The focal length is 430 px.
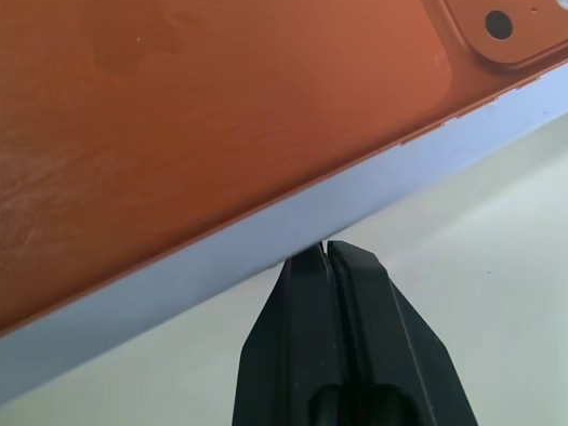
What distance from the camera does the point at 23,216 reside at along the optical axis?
80 mm

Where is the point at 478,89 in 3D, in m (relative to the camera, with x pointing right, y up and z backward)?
(0.044, 0.028, -0.097)

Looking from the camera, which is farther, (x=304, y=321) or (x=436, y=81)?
(x=436, y=81)

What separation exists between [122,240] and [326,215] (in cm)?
3.9

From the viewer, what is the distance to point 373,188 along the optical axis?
8.3cm

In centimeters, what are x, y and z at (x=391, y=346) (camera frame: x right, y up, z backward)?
(1.6, -2.0, -6.3)

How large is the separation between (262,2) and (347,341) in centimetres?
7.0

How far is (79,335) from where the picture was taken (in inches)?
2.84

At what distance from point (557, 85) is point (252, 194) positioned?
2.73 inches

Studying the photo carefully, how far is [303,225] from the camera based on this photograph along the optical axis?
0.080 meters

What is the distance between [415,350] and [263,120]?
52 mm

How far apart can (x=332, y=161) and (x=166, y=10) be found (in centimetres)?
4.6

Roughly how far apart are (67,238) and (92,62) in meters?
0.035

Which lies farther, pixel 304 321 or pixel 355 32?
pixel 355 32

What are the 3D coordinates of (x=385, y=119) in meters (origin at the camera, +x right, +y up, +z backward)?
(0.022, 0.020, -0.092)

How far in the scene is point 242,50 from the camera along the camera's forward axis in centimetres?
8.9

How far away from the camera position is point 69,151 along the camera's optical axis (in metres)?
0.082

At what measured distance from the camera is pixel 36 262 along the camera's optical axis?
79 millimetres

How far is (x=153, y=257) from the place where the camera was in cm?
8.0

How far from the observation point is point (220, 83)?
0.088m
